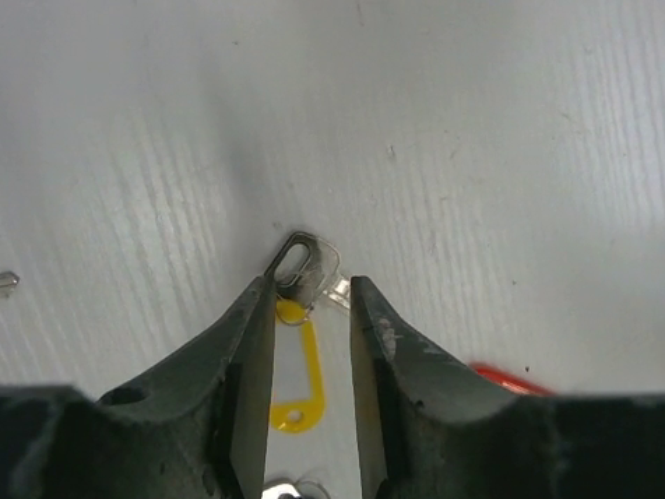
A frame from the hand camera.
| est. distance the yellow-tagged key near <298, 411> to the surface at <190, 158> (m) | 0.09 |
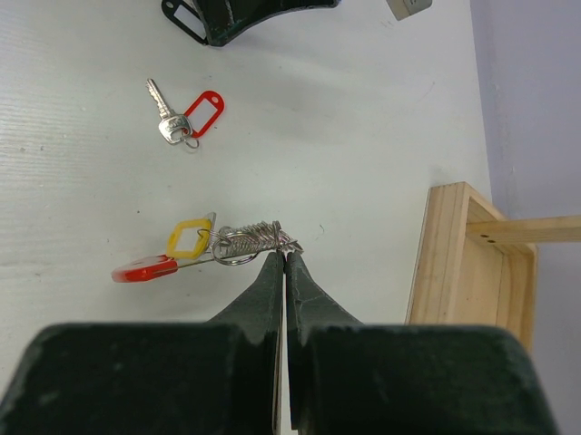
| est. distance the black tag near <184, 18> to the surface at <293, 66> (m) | 0.11 |
